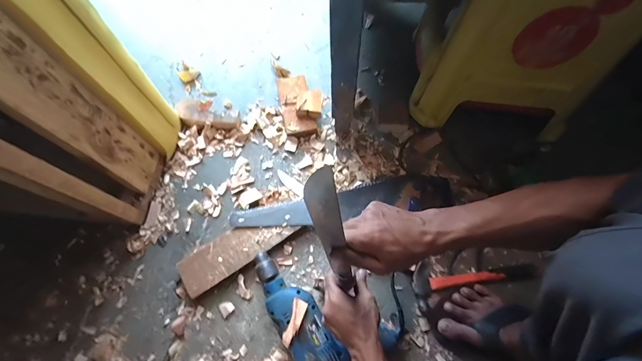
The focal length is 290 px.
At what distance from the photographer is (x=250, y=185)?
2.279ft

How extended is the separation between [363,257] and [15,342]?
28.84 inches

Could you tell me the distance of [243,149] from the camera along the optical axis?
734 millimetres

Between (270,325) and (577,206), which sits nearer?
(577,206)

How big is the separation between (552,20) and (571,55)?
11.4 centimetres

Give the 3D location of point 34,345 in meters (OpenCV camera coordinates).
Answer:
(-0.565, 0.326, 0.573)

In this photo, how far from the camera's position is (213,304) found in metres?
0.599

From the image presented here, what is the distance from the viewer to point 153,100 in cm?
64.5

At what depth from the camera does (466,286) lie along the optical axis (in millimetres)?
583

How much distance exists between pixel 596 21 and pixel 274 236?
0.677 metres

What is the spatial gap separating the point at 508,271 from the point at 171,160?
31.70 inches

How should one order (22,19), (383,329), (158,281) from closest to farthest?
1. (22,19)
2. (383,329)
3. (158,281)

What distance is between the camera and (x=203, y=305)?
599 millimetres

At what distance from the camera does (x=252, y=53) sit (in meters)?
0.857

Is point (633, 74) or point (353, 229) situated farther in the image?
point (633, 74)

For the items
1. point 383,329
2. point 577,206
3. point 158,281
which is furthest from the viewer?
point 158,281

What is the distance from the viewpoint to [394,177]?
0.694 metres

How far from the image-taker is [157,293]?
0.612 metres

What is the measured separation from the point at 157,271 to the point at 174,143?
0.304m

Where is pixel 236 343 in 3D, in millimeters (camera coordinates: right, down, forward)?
(-167, 321, 573)

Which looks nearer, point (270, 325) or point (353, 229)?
point (353, 229)

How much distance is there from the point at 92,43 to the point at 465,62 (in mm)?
673

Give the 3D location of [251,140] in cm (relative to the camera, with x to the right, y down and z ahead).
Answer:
(-17.6, -10.3, 73.9)
